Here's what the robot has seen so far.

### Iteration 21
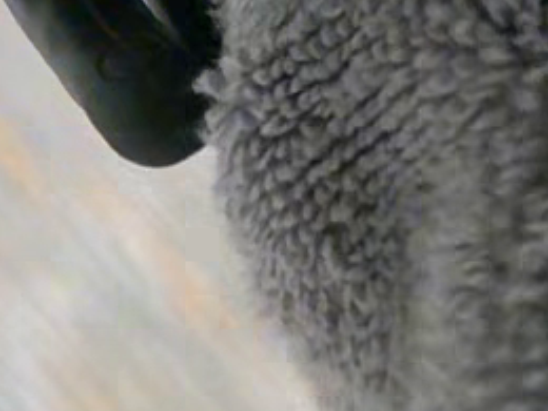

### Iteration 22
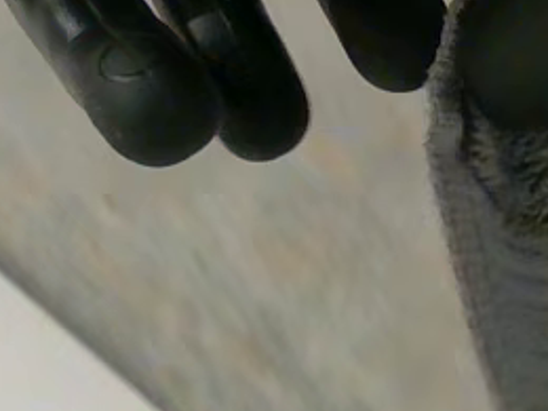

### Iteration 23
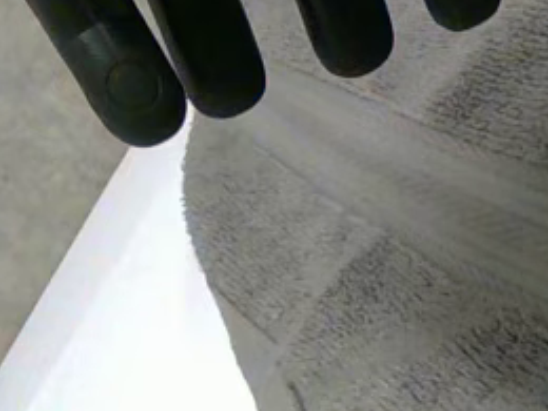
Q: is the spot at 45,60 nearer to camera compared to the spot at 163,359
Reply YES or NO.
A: NO.
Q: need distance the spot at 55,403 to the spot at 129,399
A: 11.8 centimeters.
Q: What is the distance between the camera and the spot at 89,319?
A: 51.7 centimeters.
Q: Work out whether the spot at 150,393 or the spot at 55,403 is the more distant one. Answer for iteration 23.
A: The spot at 55,403.
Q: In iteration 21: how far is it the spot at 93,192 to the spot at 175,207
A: 5.4 centimeters.
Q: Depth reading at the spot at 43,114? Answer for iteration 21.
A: 56.7 centimeters.
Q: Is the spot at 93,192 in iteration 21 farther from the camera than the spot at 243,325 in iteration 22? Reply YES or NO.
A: NO.
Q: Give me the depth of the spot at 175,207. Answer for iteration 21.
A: 55.7 centimeters.
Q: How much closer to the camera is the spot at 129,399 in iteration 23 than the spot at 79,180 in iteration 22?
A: 35.1 centimeters.
